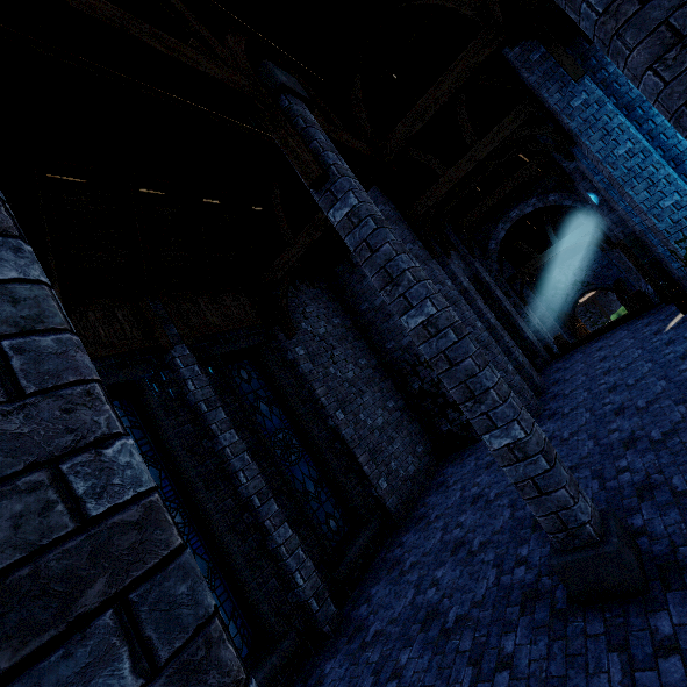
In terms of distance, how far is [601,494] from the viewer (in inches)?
212

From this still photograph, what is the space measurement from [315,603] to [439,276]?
8.31 meters

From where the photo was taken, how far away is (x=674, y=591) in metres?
3.47

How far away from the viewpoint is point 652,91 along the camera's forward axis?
3.04 metres

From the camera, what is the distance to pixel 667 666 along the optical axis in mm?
2970

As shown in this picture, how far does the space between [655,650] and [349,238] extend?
190 inches

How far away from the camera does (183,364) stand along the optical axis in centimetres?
714

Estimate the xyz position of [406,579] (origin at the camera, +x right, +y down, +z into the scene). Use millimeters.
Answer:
(1104, 4085, 6585)

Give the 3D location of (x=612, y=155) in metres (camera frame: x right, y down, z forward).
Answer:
(5.98, -4.20, 8.06)

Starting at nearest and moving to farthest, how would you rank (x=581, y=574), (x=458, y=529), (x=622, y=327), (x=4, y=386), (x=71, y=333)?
(x=4, y=386), (x=71, y=333), (x=581, y=574), (x=458, y=529), (x=622, y=327)

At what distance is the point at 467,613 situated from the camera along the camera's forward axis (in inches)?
193

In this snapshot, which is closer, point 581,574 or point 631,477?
point 581,574

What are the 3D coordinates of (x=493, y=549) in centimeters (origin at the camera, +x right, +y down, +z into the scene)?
(232, 316, 581)

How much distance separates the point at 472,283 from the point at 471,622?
36.4 ft

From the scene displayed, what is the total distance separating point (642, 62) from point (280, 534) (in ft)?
25.1

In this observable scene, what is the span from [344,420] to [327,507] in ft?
6.79

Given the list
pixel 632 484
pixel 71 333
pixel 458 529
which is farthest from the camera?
pixel 458 529

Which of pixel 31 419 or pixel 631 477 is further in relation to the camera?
pixel 631 477

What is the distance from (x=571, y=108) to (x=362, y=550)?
10.8 meters

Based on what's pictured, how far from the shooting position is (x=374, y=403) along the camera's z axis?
35.7 feet

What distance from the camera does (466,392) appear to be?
4.21 m

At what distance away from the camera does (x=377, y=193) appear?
1105cm
